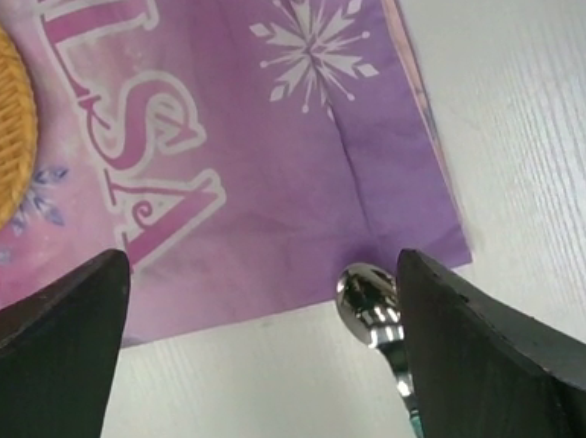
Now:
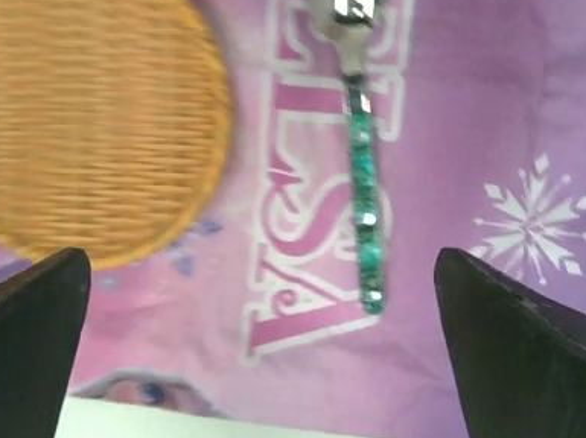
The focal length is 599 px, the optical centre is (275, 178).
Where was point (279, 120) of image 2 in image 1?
[60, 53]
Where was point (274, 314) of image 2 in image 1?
[140, 228]
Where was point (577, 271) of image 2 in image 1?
[373, 72]
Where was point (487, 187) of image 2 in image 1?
[253, 29]
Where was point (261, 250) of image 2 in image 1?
[106, 175]
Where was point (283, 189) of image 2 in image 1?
[93, 111]
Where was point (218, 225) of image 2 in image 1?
[64, 168]
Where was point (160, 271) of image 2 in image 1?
[40, 229]
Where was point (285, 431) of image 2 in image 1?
[196, 337]
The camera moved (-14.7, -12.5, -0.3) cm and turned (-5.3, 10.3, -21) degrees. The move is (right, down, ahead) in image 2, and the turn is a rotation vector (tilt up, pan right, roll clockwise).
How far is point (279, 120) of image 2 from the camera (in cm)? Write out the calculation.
In image 1: (60, 53)
Lens distortion: small
Without the rotation = (60, 53) rotated by (5.3, -10.3, 21) degrees = (1, -116)
Parallax in x = 1 − 279 = -278 px
Pixels from centre = 1 − 275 = -274 px
Depth = (focal length × move right − pixels from centre × move ahead) / parallax = (599 × (-14.7) − (-274) × (-0.3)) / (-278) = (-8805.3 − 82.2) / (-278) = -8887.5 / (-278) = 32.0 cm
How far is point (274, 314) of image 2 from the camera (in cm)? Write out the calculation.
In image 1: (140, 228)
Lens distortion: small
Without the rotation = (140, 228) rotated by (5.3, -10.3, 21) degrees = (24, 100)
Parallax in x = 24 − 274 = -250 px
Pixels from centre = 24 − 275 = -251 px
Depth = (focal length × move right − pixels from centre × move ahead) / parallax = (599 × (-14.7) − (-251) × (-0.3)) / (-250) = (-8805.3 − 75.3) / (-250) = -8880.6 / (-250) = 35.5 cm
